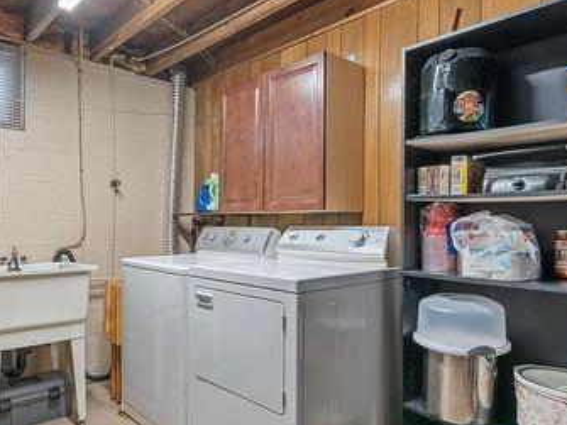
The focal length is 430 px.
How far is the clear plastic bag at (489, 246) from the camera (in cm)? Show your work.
Opposite edges: (452, 245), (539, 245)
Physical size ≈ 33.3 cm
Size in pixels = 539 - 452 = 87 px
Distance = focal length · physical size / size in pixels = 430 · 33.3 / 87 = 164.6 cm
